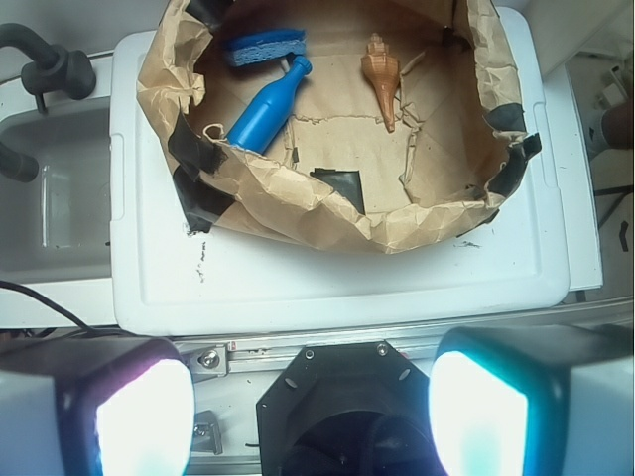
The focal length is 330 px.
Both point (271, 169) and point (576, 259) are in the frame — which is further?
point (576, 259)

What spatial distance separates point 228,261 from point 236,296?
32mm

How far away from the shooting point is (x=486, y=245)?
11.53 inches

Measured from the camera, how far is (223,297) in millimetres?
298

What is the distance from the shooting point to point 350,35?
0.301 meters

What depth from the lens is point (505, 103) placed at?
0.629 feet

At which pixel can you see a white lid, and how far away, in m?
(328, 279), 0.295 m

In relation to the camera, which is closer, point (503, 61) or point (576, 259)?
point (503, 61)

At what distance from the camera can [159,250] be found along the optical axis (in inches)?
11.95

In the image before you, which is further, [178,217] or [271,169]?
[178,217]

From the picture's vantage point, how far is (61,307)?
1.047ft

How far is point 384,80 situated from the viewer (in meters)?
0.287

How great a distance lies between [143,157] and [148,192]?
0.117 ft

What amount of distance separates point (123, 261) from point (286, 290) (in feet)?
0.514

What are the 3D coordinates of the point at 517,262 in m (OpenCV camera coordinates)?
(0.198, 0.018, 0.291)

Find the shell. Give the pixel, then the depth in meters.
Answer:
(382, 74), 0.285 meters

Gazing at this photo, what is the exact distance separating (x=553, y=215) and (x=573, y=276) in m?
0.060

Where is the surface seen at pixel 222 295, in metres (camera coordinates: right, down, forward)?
(-0.072, 0.048, 0.298)

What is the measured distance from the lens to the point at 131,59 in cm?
31.3
